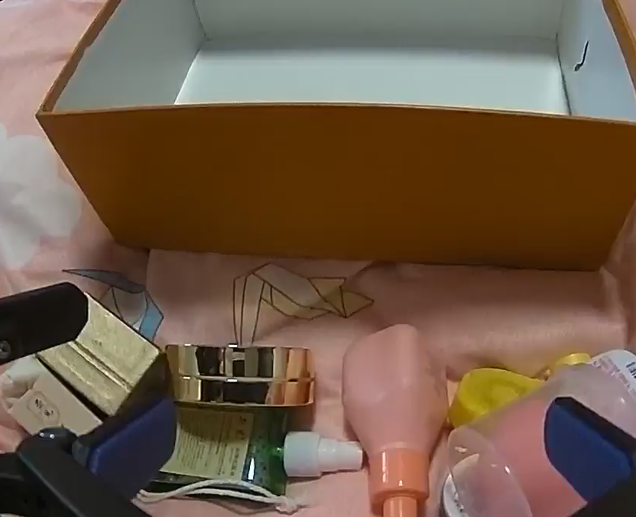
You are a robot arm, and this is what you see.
- the spot at x=568, y=370 camera range: 235 millimetres
- Euclidean distance the spot at x=568, y=370 to the spot at x=178, y=193: 205 millimetres
- which farther the spot at x=178, y=193 or the spot at x=568, y=19: The spot at x=568, y=19
- the spot at x=622, y=39–the spot at x=329, y=68 distance: 223 millimetres
- Euclidean the spot at x=568, y=19–the spot at x=465, y=78: 88 millimetres
